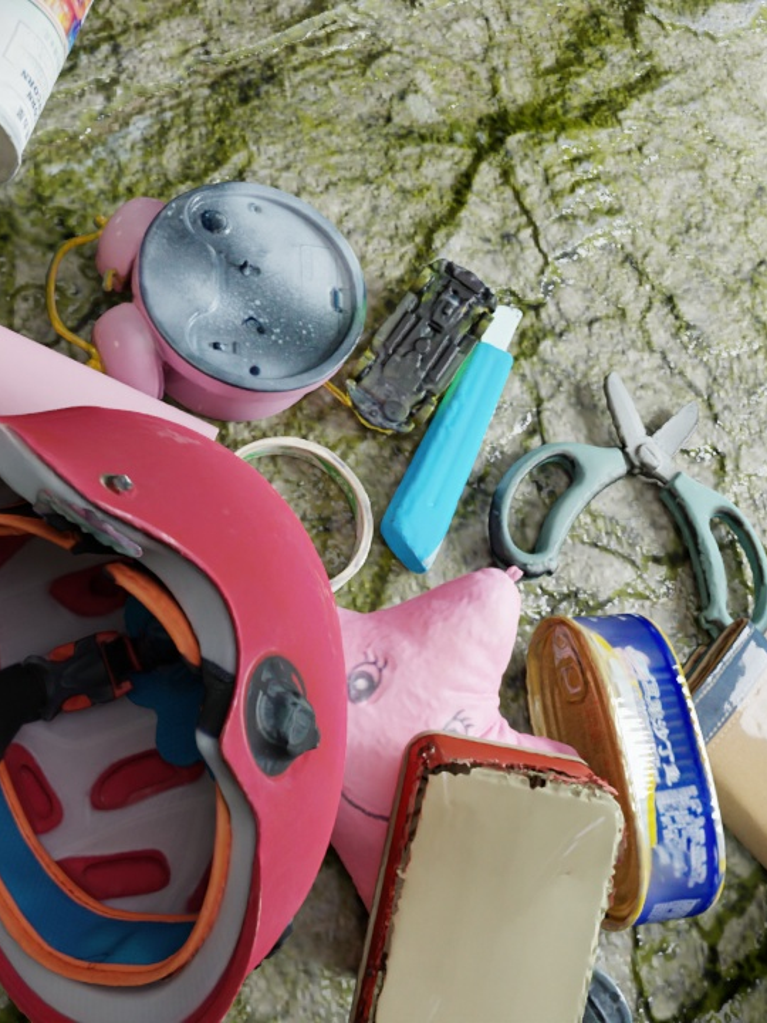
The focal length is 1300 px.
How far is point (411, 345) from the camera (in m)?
0.684
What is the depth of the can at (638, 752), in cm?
62.0
